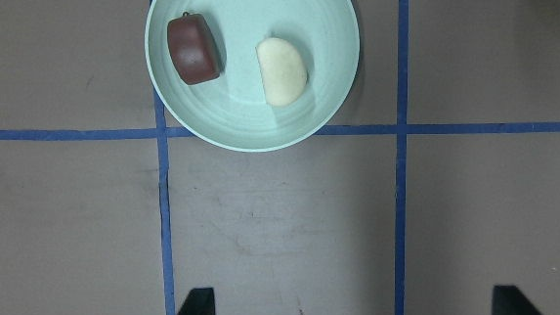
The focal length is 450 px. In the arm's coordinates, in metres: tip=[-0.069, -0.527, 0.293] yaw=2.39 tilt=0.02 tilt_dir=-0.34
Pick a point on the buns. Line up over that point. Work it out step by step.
Buns: pixel (281, 71)
Going straight down, the gripper lands at: (334, 157)
Offset right in the image ≈ -0.048 m
Offset up in the image ≈ 0.085 m
Image right, in the arm's axes = (cos(yaw), sin(yaw)) = (cos(2.39), sin(2.39)) = (-0.731, 0.683)
Image up, in the arm's axes = (-sin(yaw), cos(yaw)) = (-0.683, -0.731)
Move = offset right * image right + offset up * image up = -0.048 * (-0.731, 0.683) + 0.085 * (-0.683, -0.731) = (-0.023, -0.095) m
Target = tip + move = (-0.069, -0.527) + (-0.023, -0.095) = (-0.092, -0.622) m
Length of the move = sqrt((-0.023)^2 + (-0.095)^2) = 0.098 m
Lined up to begin with (within 0.02 m)? 0.098 >= 0.02, so no
